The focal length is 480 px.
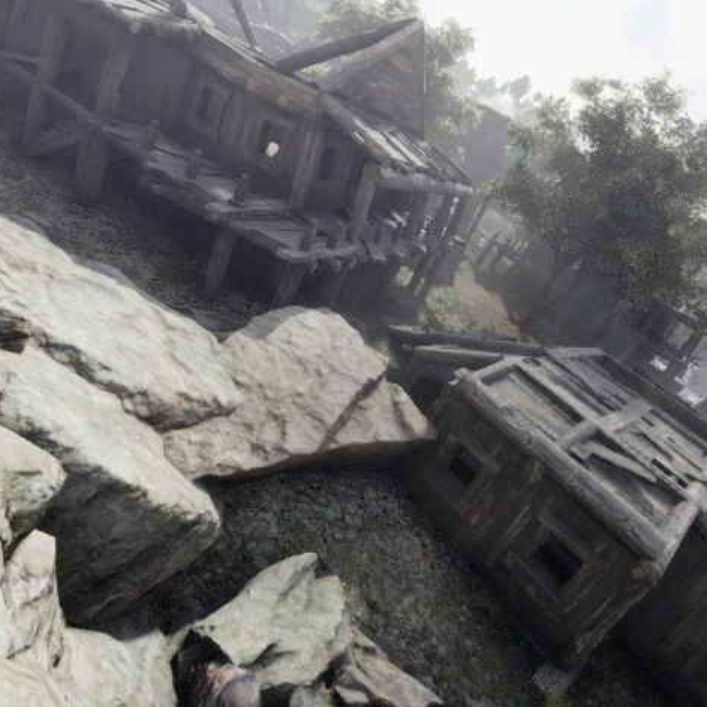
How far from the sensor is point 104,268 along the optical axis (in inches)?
385

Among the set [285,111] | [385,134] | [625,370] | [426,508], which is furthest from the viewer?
[625,370]

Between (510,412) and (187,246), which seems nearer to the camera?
(510,412)

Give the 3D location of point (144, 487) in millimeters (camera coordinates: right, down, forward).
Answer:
(-2234, 1446, 5386)

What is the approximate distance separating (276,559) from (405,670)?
8.25 feet

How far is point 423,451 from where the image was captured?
10.2m

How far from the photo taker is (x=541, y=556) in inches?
413

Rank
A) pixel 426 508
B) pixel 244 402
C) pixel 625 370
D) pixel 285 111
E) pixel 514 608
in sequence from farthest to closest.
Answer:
1. pixel 625 370
2. pixel 285 111
3. pixel 426 508
4. pixel 514 608
5. pixel 244 402

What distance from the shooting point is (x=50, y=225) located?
37.4 ft

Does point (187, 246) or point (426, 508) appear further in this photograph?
point (187, 246)

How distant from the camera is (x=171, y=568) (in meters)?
5.89

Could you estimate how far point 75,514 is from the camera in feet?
16.0

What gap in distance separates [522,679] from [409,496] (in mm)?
3779

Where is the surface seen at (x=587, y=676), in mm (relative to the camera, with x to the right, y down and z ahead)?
(4328, 5926, 8582)

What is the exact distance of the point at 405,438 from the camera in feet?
30.2

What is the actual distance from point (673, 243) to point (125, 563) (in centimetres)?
2421

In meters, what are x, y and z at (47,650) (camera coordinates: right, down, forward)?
(-2.28, 2.23, 3.82)

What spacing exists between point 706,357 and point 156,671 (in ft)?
225

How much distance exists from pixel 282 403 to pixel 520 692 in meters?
5.95

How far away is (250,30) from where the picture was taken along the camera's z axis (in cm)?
2145

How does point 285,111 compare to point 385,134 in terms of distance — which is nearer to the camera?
point 285,111

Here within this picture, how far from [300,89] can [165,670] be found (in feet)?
42.6

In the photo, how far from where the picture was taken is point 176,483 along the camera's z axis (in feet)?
19.9
